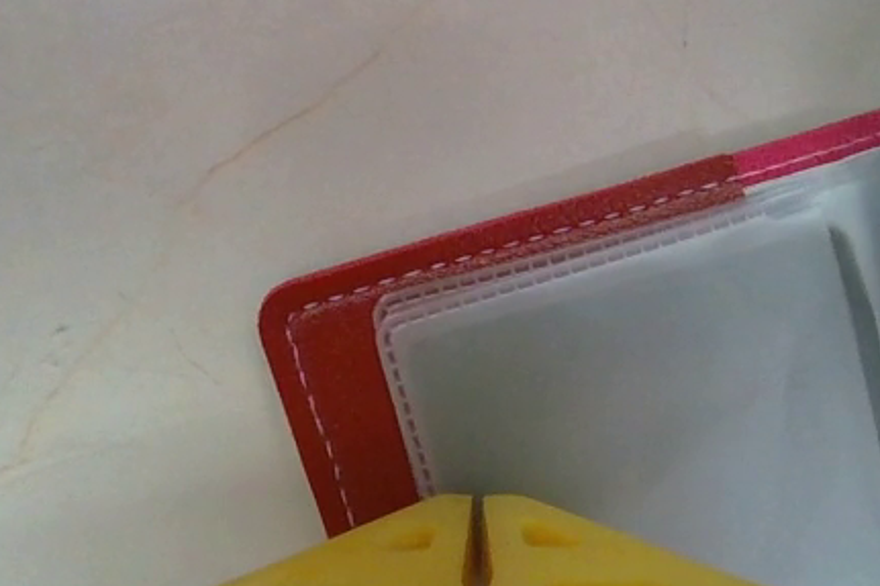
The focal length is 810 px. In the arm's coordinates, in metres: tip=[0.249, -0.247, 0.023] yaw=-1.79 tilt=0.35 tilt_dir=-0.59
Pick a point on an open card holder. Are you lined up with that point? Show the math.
Open card holder: pixel (627, 380)
Going straight down, the gripper lands at: (472, 513)
Error right in the image ~ 0.019 m
Error up in the image ~ 0.016 m
Image right, in the arm's axes = (cos(yaw), sin(yaw)) = (cos(-1.79), sin(-1.79)) = (-0.217, -0.976)
Image up, in the arm's axes = (-sin(yaw), cos(yaw)) = (0.976, -0.217)
Move = error right * image right + error up * image up = 0.019 * (-0.217, -0.976) + 0.016 * (0.976, -0.217) = (0.011, -0.022) m
New position = tip + move = (0.249, -0.247) + (0.011, -0.022) = (0.260, -0.269) m
Length of the move = sqrt(0.011**2 + (-0.022)**2) = 0.025 m
Lined up (within 0.02 m)? 0.025 >= 0.02, so no
